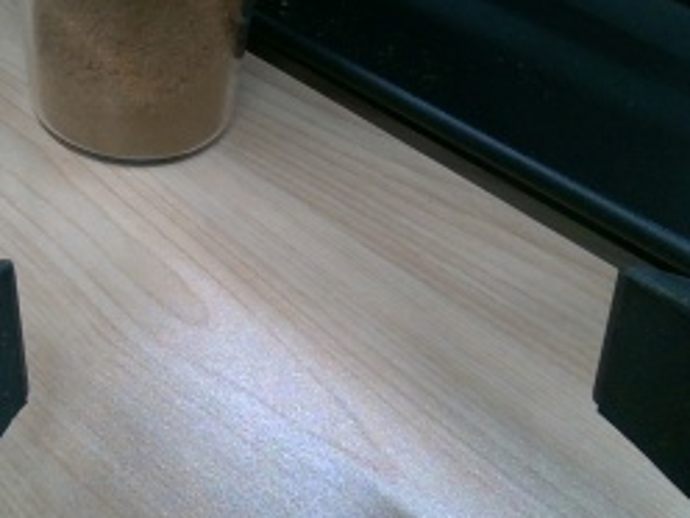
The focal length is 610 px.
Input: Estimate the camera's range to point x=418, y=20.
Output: ~0.178 m
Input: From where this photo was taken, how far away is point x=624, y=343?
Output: ~0.075 m
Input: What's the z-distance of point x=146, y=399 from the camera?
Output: ~0.094 m
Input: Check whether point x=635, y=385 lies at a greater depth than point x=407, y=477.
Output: Nope
